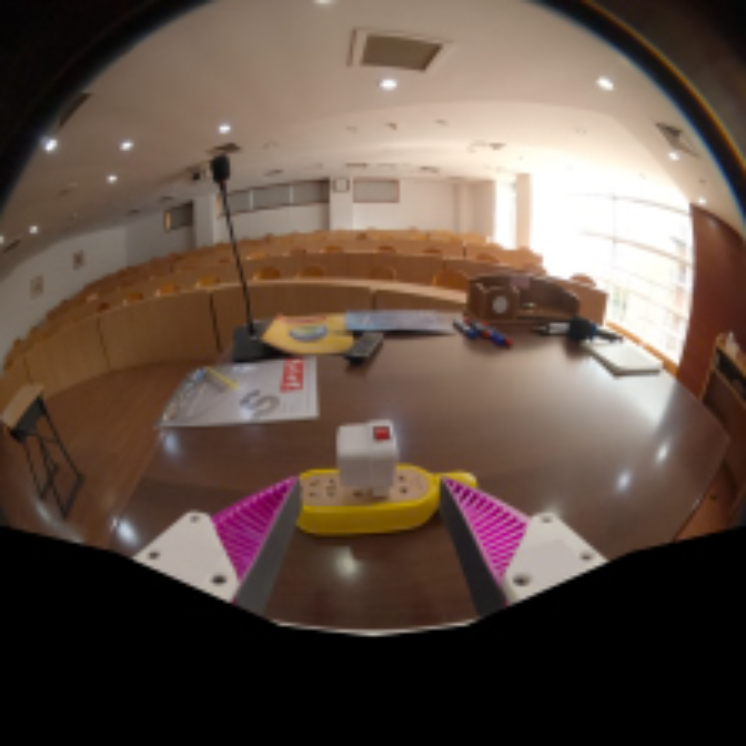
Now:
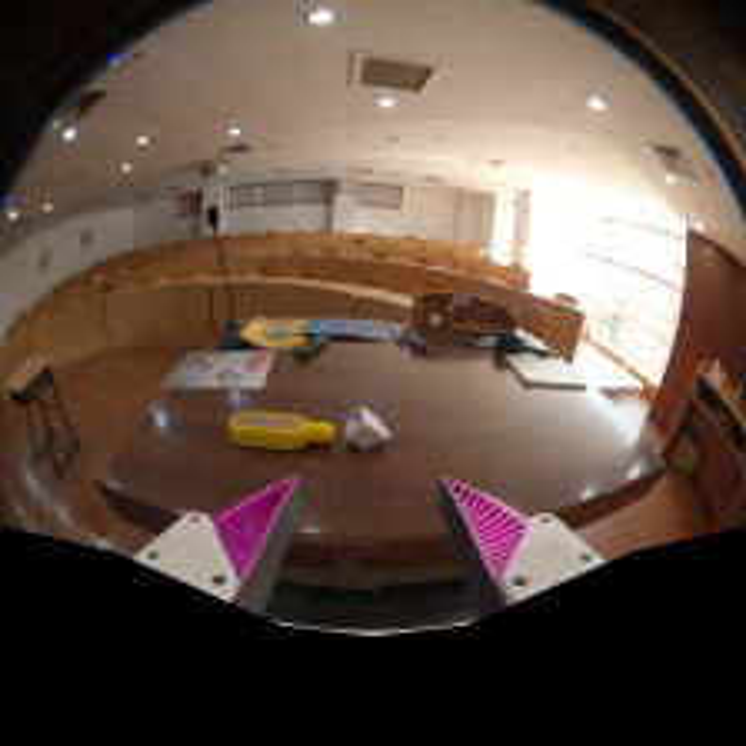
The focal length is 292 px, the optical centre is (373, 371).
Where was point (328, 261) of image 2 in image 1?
[333, 258]
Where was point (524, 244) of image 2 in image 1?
[529, 228]
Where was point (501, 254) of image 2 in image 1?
[506, 240]
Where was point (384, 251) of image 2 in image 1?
[390, 244]
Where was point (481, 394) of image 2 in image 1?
[591, 391]
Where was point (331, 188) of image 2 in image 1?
[325, 186]
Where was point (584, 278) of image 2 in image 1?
[592, 258]
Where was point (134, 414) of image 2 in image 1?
[140, 441]
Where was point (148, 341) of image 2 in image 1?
[149, 359]
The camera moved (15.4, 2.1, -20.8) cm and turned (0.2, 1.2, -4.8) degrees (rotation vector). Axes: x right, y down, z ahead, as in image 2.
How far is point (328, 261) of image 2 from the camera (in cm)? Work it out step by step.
Same point in image 1: (333, 258)
Lens distortion: too large to triangulate
Depth ≈ 344.2 cm
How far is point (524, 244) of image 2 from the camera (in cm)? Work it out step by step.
Same point in image 1: (529, 228)
Lens distortion: too large to triangulate
Depth ≈ 503.4 cm
